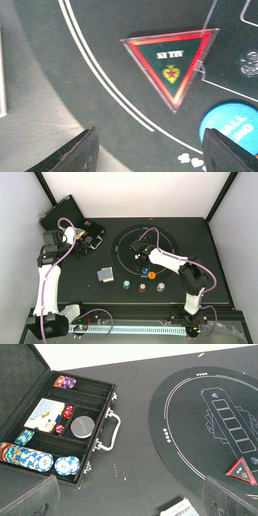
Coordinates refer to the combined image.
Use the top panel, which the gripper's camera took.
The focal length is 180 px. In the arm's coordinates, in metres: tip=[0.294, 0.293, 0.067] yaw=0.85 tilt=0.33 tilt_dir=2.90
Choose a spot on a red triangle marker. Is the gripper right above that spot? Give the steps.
Red triangle marker: pixel (173, 62)
Spot straight below the gripper: (160, 105)
Gap right in the picture ≈ 0.010 m
Gap up in the picture ≈ 0.035 m
Picture right, in the arm's axes = (cos(yaw), sin(yaw)) = (cos(0.85), sin(0.85)) = (0.660, 0.751)
Picture up, in the arm's axes = (-sin(yaw), cos(yaw)) = (-0.751, 0.660)
Move = gap right * picture right + gap up * picture up = 0.010 * (0.660, 0.751) + 0.035 * (-0.751, 0.660) = (-0.020, 0.031) m
New position = tip + move = (0.294, 0.293) + (-0.020, 0.031) = (0.274, 0.324) m
Distance to move = sqrt((-0.020)^2 + 0.031^2) = 0.037 m
Lined up (within 0.02 m)? 0.037 >= 0.02, so no
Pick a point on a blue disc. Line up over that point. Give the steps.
Blue disc: pixel (234, 127)
Spot straight below the gripper: (160, 105)
Gap right in the picture ≈ 0.058 m
Gap up in the picture ≈ -0.014 m
Picture right, in the arm's axes = (cos(yaw), sin(yaw)) = (cos(0.85), sin(0.85)) = (0.660, 0.751)
Picture up, in the arm's axes = (-sin(yaw), cos(yaw)) = (-0.751, 0.660)
Move = gap right * picture right + gap up * picture up = 0.058 * (0.660, 0.751) + (-0.014) * (-0.751, 0.660) = (0.049, 0.034) m
New position = tip + move = (0.294, 0.293) + (0.049, 0.034) = (0.343, 0.327) m
Distance to move = sqrt(0.049^2 + 0.034^2) = 0.060 m
Lined up before the move (within 0.02 m)? 0.060 >= 0.02, so no
